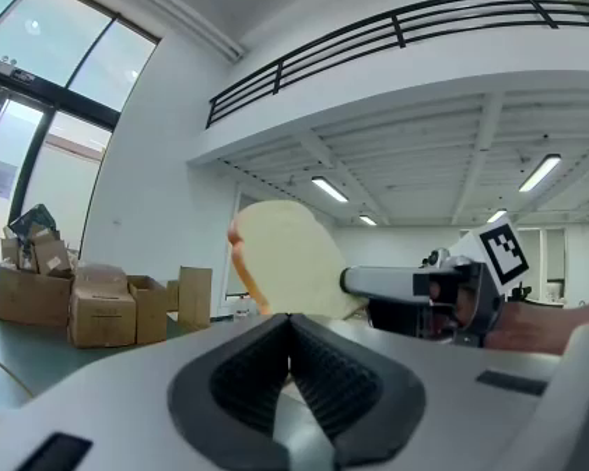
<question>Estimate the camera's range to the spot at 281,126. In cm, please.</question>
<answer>203.5</answer>
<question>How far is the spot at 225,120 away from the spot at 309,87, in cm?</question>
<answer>136.3</answer>
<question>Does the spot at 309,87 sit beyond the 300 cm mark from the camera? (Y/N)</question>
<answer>N.</answer>
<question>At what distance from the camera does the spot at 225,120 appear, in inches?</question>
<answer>102.7</answer>
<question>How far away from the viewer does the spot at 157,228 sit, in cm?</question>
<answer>274.7</answer>
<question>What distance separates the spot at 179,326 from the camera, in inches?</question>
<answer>103.7</answer>
